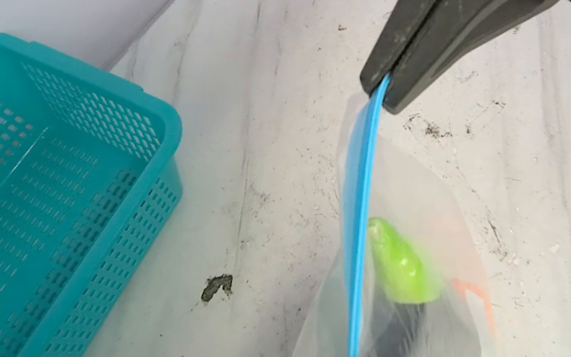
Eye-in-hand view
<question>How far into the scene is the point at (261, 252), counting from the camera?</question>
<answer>around 45.2 cm</answer>
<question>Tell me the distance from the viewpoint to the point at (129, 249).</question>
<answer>around 43.8 cm</answer>
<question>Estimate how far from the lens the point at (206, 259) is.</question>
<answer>around 46.4 cm</answer>
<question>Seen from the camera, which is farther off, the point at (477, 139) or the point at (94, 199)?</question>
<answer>the point at (94, 199)</answer>
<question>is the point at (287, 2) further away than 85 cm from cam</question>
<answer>no</answer>
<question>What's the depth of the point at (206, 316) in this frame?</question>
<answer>around 44.2 cm</answer>
